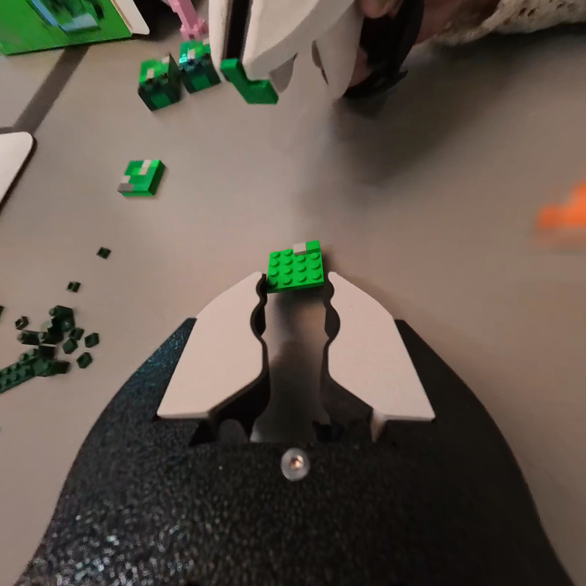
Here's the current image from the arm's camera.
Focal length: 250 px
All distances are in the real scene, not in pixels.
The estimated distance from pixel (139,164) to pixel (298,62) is 0.169 m.
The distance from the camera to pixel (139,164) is 0.215 m.
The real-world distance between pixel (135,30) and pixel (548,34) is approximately 0.397 m.
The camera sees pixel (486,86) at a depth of 0.170 m.
